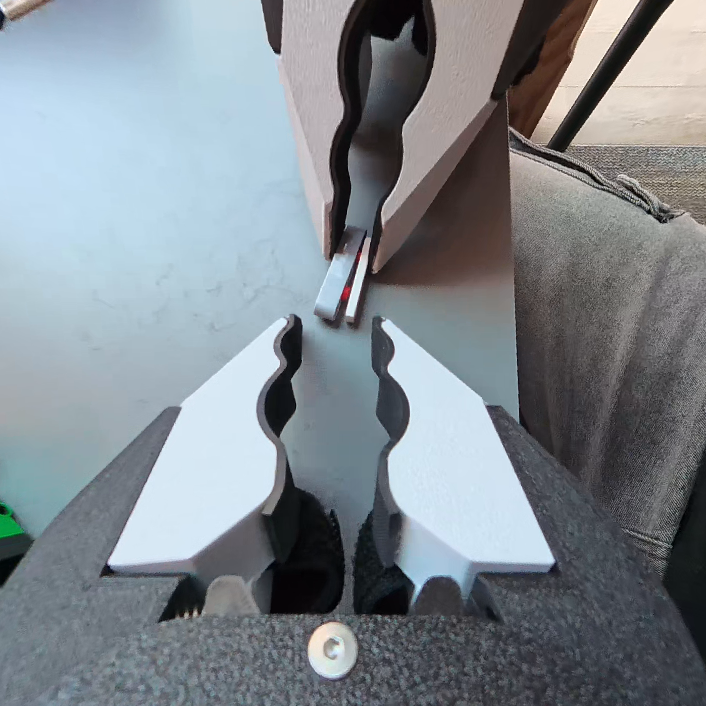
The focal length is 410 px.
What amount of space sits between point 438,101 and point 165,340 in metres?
0.122

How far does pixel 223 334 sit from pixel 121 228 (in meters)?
0.064

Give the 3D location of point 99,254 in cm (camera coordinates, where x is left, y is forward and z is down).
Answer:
(10.3, 16.4, -4.0)

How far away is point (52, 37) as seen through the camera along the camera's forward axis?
0.626 feet

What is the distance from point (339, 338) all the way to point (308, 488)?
56mm

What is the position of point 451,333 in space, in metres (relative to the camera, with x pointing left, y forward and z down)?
(-0.037, 0.154, -0.007)

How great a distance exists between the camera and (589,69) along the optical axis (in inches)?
42.22

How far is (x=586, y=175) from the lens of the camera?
393 millimetres

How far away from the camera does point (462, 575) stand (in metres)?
0.062

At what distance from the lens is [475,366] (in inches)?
5.94

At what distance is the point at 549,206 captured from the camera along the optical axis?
1.187 ft

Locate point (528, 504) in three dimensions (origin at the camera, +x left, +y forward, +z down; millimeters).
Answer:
(-31, 73, 27)

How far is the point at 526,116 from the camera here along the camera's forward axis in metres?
0.821

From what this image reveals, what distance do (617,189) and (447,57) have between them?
0.336 m

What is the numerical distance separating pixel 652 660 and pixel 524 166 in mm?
414

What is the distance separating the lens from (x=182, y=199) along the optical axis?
0.169m

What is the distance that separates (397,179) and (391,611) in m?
0.138

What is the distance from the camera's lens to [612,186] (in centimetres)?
37.6
